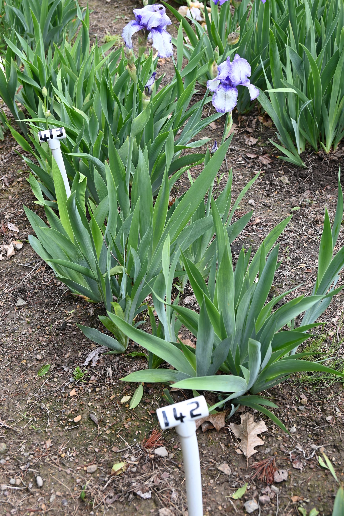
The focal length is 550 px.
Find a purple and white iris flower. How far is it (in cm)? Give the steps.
Location: (230, 83)
Endpoints: (217, 111), (243, 58)
Apparent size = sqrt((243 - 217)^2 + (111 - 58)^2) = 59 px
Physical size ≈ 13.7 cm
Distance = focal length * physical size / apparent size = 550 * 13.7 / 59 = 127.7 cm
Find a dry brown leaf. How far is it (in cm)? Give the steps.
Location: (248, 433)
Endpoints: (247, 412), (250, 455)
Apparent size = sqrt((250 - 247)^2 + (455 - 412)^2) = 43 px
Physical size ≈ 9.3 cm
Distance = focal length * physical size / apparent size = 550 * 9.3 / 43 = 119.0 cm
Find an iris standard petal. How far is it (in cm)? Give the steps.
Location: (152, 16)
Endpoints: (134, 14), (169, 18)
Apparent size = sqrt((169 - 134)^2 + (18 - 14)^2) = 35 px
Physical size ≈ 8.3 cm
Distance = focal length * physical size / apparent size = 550 * 8.3 / 35 = 130.4 cm
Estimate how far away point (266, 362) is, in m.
1.136
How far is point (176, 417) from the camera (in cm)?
87.1
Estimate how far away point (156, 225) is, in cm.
129.6
